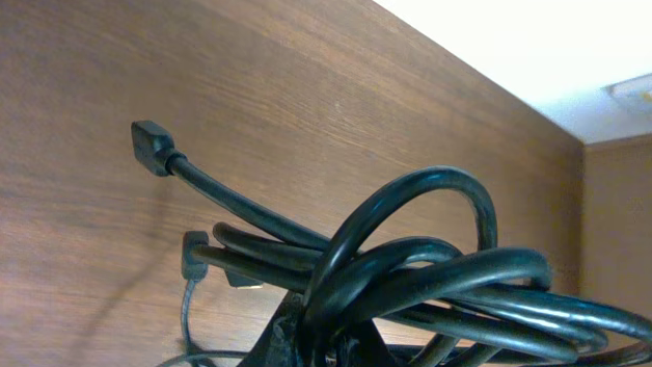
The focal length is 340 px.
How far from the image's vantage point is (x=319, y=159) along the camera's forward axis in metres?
0.456

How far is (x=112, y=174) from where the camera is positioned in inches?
13.28

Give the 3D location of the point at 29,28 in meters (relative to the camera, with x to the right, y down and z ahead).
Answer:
(-0.278, -0.145, 0.317)

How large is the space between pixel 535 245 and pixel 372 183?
430 mm

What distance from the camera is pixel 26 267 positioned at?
0.298m

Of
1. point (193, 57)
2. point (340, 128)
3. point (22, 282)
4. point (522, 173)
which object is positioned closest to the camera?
point (22, 282)

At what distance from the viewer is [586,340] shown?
0.083 meters

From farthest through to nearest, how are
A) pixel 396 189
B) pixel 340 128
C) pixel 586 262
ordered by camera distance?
pixel 586 262, pixel 340 128, pixel 396 189

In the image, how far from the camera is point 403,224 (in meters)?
0.516

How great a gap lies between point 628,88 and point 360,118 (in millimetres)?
515

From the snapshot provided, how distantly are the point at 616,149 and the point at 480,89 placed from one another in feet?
1.424

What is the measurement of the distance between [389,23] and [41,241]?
53.6cm

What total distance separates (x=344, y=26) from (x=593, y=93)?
0.523 m

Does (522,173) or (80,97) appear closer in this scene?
(80,97)

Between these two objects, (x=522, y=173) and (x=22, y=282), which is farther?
(x=522, y=173)

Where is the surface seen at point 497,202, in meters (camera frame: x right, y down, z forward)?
(0.329, 0.036, 0.639)

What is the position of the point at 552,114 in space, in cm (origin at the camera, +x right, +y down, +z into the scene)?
(51.0, -15.4, 74.8)

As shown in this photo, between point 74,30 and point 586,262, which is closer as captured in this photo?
point 74,30

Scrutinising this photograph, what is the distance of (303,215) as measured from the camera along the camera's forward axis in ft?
1.430

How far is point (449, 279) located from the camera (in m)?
0.070

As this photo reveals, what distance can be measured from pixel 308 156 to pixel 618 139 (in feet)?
2.630

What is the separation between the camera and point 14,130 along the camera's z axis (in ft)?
0.996

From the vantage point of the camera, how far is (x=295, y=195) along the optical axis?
433mm
